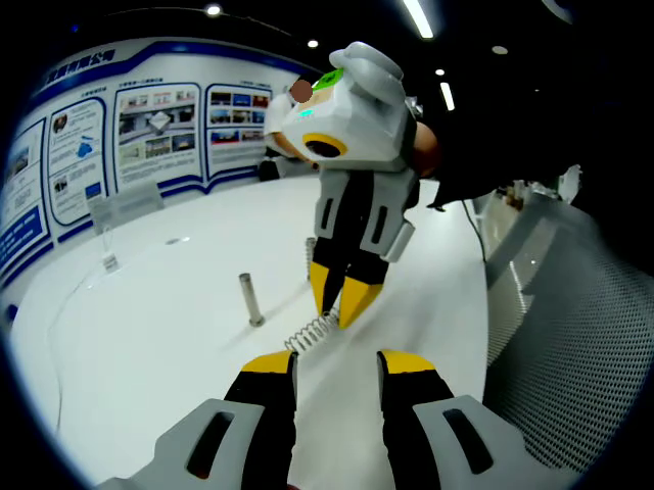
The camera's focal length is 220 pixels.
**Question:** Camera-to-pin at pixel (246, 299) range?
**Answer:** 19.1cm

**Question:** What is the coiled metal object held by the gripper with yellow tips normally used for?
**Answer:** A spring is normally used to store energy, absorb shock or push parts back into place.

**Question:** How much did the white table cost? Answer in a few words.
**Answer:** Can't tell from the photo.

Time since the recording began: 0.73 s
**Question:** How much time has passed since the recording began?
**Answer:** 0.73 seconds have passed since the recording began.

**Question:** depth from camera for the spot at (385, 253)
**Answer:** 14.3cm

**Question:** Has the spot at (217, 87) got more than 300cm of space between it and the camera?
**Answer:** no

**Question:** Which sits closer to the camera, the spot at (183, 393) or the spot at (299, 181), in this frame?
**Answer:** the spot at (183, 393)

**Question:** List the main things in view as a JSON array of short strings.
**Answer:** ["white table", "hand-held gripper with yellow tips", "coil spring", "upright metal rod", "wall display panels", "mesh chair back", "ceiling lights", "gripper jaws at the bottom edge"]

